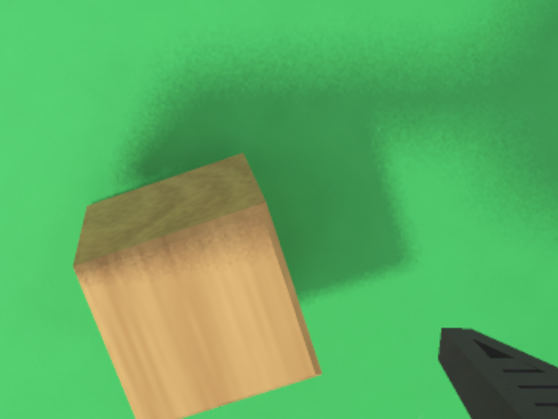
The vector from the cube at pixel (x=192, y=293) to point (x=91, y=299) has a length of 19 millimetres.
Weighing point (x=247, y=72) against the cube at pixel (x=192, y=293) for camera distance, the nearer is the cube at pixel (x=192, y=293).
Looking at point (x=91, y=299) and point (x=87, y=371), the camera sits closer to point (x=91, y=299).
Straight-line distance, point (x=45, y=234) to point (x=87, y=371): 38 millimetres.
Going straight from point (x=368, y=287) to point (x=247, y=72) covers 62 millimetres.
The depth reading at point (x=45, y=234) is 179 millimetres.
